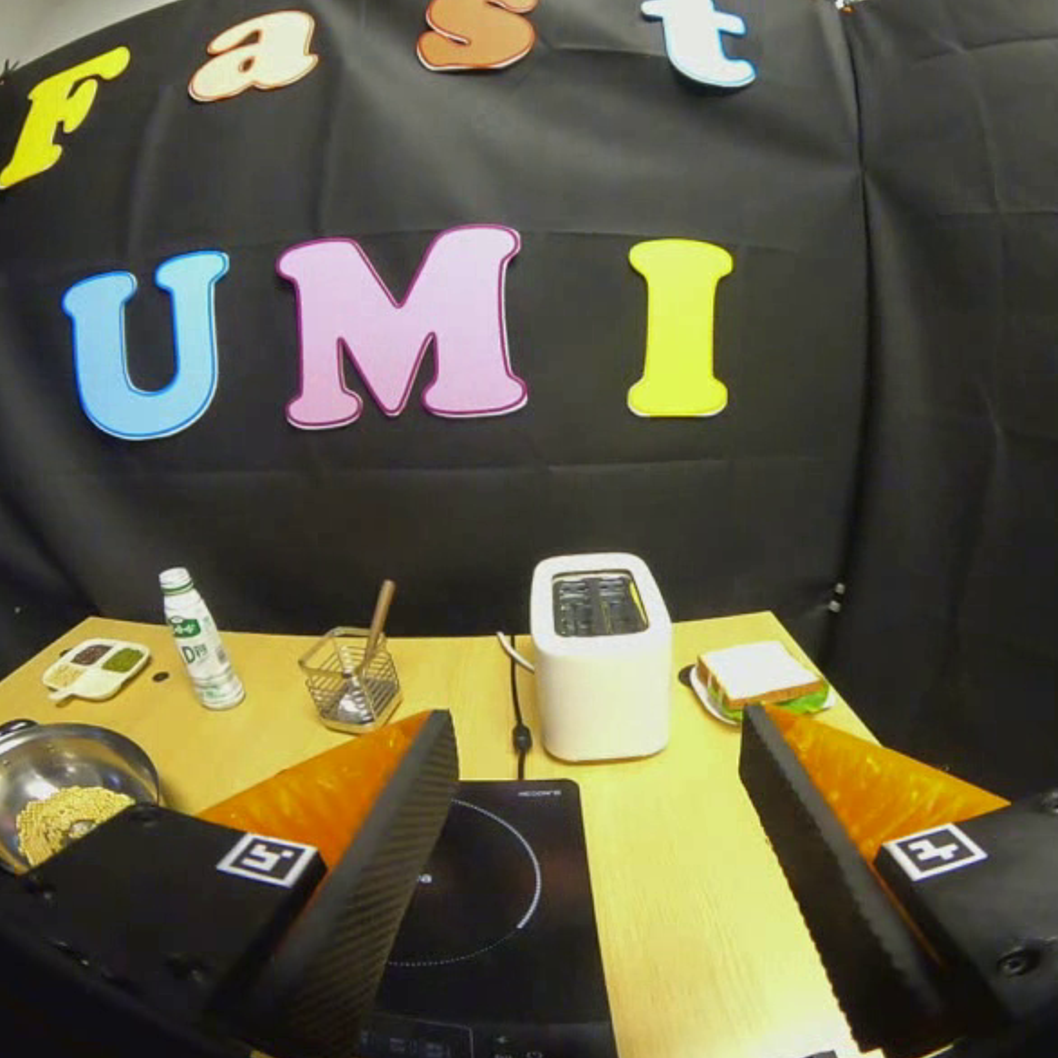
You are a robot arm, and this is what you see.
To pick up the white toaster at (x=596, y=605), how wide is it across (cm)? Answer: About 11.7 centimetres, judging by the image.
